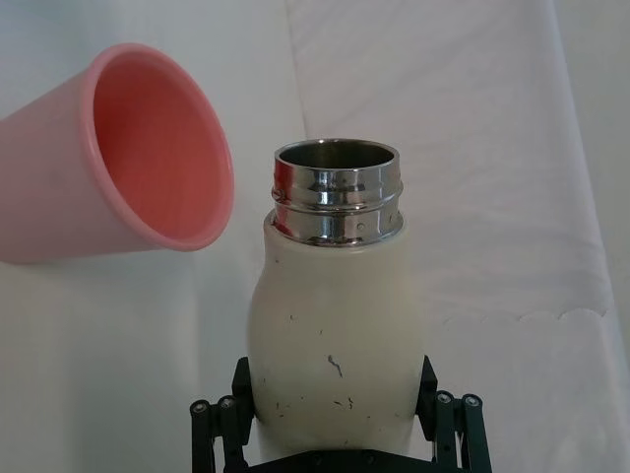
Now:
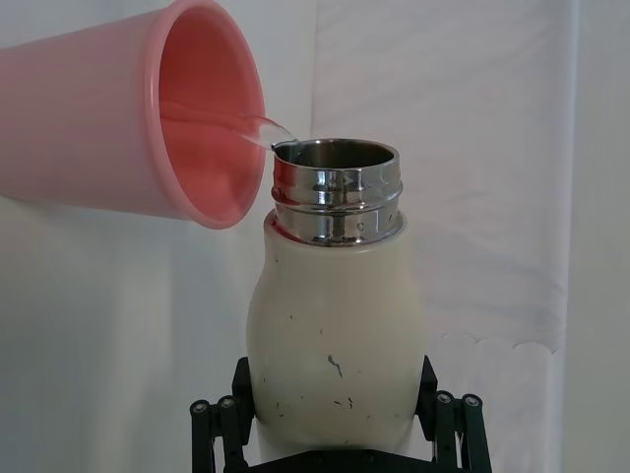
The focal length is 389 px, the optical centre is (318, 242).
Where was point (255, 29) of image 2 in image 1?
[227, 64]
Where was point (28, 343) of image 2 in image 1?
[52, 394]
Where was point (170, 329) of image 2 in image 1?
[195, 362]
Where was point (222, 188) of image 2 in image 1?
[197, 214]
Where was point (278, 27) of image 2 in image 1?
[250, 57]
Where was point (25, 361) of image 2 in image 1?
[52, 411]
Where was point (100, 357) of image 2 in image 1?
[127, 398]
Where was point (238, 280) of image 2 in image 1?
hidden
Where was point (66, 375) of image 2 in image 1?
[95, 420]
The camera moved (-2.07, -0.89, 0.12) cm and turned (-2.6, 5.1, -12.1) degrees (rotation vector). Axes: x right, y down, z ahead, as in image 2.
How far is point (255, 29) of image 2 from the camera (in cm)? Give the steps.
Match in image 1: (227, 64)
Lens distortion: small
Corrected for the turn = (227, 64) rotated by (2.6, -5.1, 12.1) degrees = (231, 19)
Shift in x = 231 - 255 = -24 px
Pixels from centre = 231 - 318 = -87 px
Depth = (focal length * move right - pixels from centre * move ahead) / shift = (389 * (-2.07) - (-87) * 0.12) / (-24) = (-805.23 - (-10.44)) / (-24) = -794.79 / (-24) = 33.1 cm
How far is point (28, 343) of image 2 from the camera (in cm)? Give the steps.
Match in image 1: (52, 394)
Lens distortion: small
Corrected for the turn = (52, 394) rotated by (2.6, -5.1, 12.1) degrees = (-24, 318)
Shift in x = -24 - 28 = -52 px
Pixels from centre = -24 - 318 = -342 px
Depth = (focal length * move right - pixels from centre * move ahead) / shift = (389 * (-2.07) - (-342) * 0.12) / (-52) = (-805.23 - (-41.04)) / (-52) = -764.19 / (-52) = 14.7 cm
